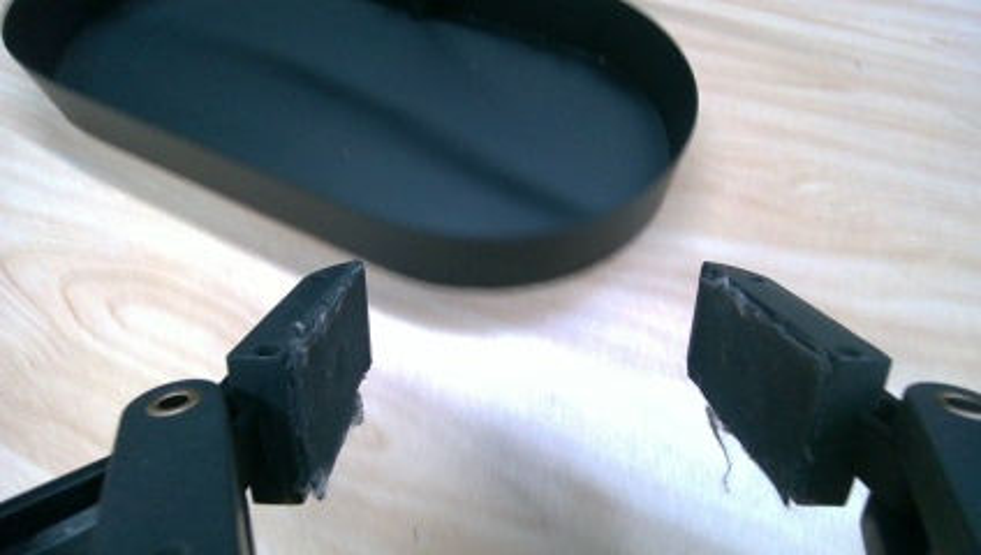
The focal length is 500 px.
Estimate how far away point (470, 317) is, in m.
0.161
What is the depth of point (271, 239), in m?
0.179
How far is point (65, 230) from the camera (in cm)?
18.2
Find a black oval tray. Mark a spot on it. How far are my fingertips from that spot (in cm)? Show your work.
Where the fingertips would meet: pixel (528, 315), depth ≈ 11.2 cm
Black oval tray: pixel (348, 128), depth ≈ 20.9 cm
Ahead = object depth − fingertip depth = 20.9 − 11.2 = 9.7 cm
Right of the fingertips ≈ -6.8 cm
Down from the fingertips ≈ -7.1 cm
Distance = √(ahead² + right² + down²) = √(9.7² + (-6.8)² + (-7.1)²) = 13.8 cm
